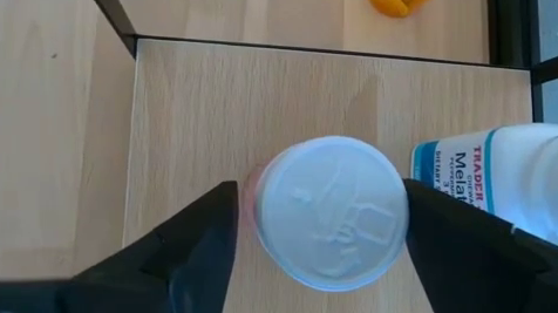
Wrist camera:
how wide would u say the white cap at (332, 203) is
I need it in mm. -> 36 millimeters
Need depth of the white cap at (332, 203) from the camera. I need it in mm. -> 91 millimeters
